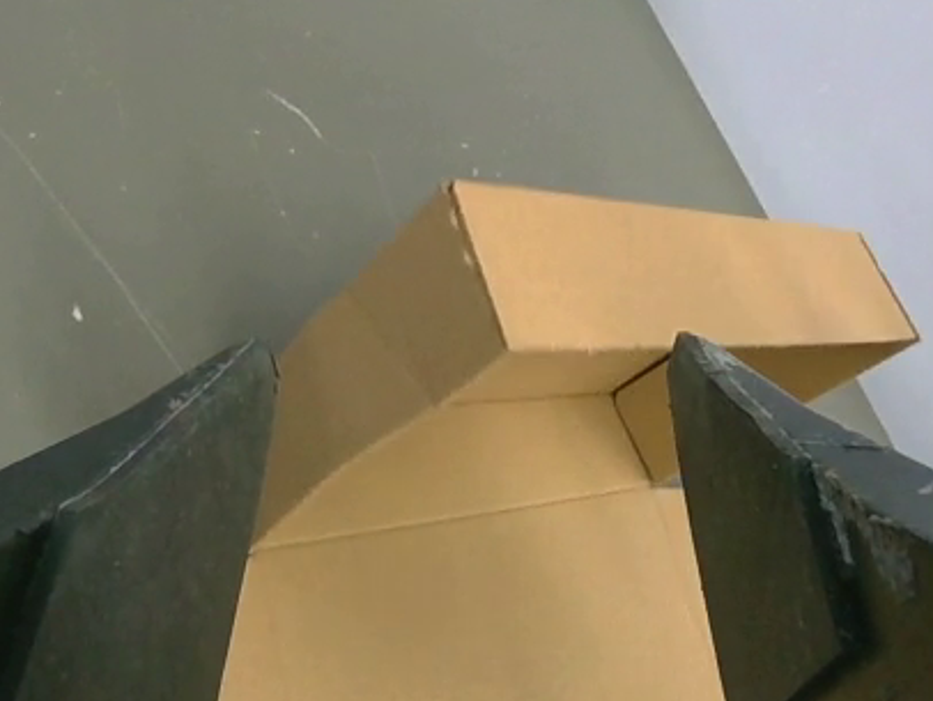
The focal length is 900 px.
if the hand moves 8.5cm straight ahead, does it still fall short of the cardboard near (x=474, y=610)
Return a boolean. false
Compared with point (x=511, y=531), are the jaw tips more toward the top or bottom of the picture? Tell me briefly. The jaw tips are closer to the top edge than point (x=511, y=531).
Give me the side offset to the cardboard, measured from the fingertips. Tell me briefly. 0.4cm right, approximately.
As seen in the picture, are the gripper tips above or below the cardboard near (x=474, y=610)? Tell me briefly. In the picture, the gripper tips are above the cardboard near (x=474, y=610).
